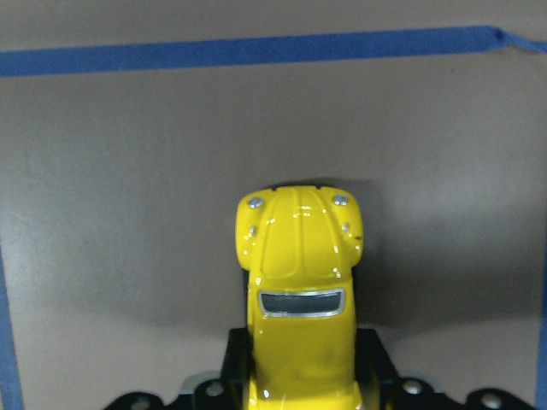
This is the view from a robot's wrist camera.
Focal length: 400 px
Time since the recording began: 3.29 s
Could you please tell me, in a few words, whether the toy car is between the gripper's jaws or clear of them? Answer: Between the gripper's jaws
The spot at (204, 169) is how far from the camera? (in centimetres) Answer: Around 16.7 centimeters
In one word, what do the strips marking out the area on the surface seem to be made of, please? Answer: Tape
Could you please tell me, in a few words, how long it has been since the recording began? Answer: 3.29 seconds
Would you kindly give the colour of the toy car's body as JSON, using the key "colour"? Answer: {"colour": "yellow"}
